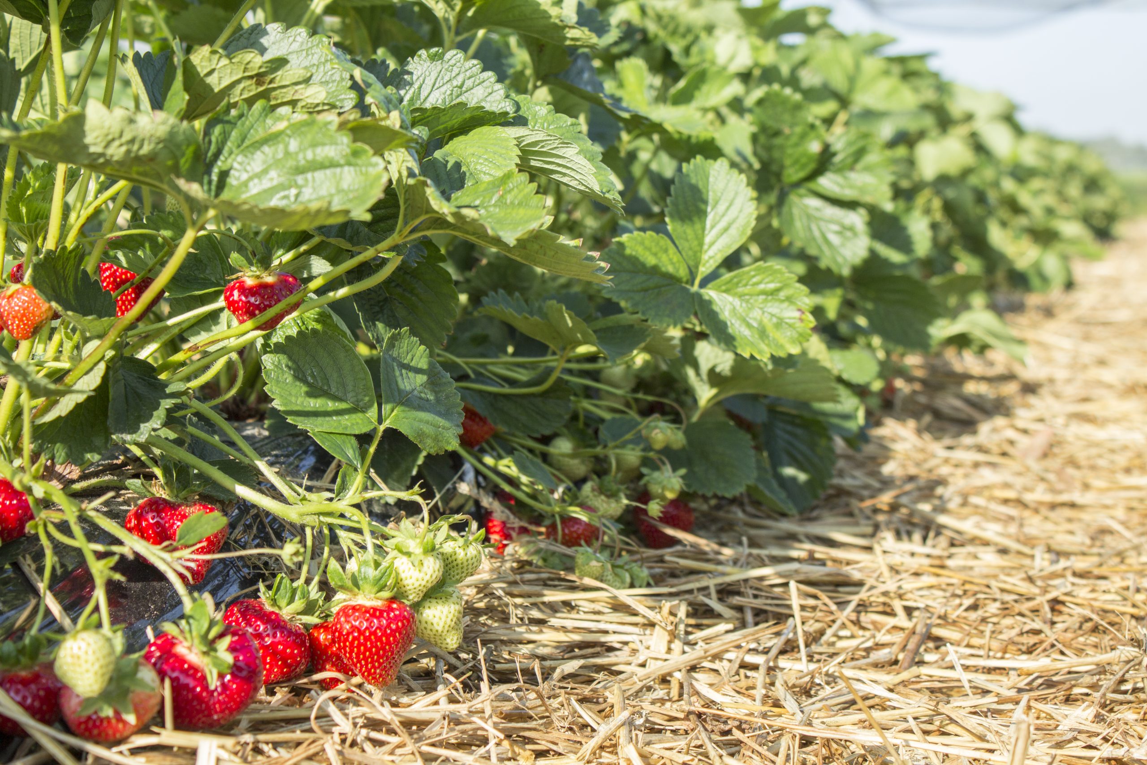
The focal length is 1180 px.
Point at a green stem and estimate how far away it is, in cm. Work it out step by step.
Location: (258, 320)
Edges: (162, 370), (400, 261)
Size in pixels = √((400 - 162)² + (370 - 261)²) = 262 px
True size ≈ 10.1 cm
Distance from the camera = focal length · true size / size in pixels = 1180 · 10.1 / 262 = 45.5 cm
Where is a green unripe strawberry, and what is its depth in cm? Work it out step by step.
Location: (86, 662)
Edges: (83, 695), (88, 630)
Size in pixels = √((88 - 83)² + (695 - 630)²) = 65 px
True size ≈ 2.1 cm
Distance from the camera = focal length · true size / size in pixels = 1180 · 2.1 / 65 = 38.1 cm
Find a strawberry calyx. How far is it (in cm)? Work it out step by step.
Location: (203, 640)
Edges: (187, 609), (222, 673)
Size in pixels = √((222 - 187)² + (673 - 609)²) = 73 px
True size ≈ 2.5 cm
Distance from the camera = focal length · true size / size in pixels = 1180 · 2.5 / 73 = 40.4 cm
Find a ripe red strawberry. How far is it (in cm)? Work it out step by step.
Location: (371, 618)
Edges: (360, 554), (383, 687)
Size in pixels = √((383 - 360)² + (687 - 554)²) = 135 px
True size ≈ 5.0 cm
Distance from the camera = focal length · true size / size in pixels = 1180 · 5.0 / 135 = 43.7 cm
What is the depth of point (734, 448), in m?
0.689
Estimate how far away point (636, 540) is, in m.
0.687
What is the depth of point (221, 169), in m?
0.392
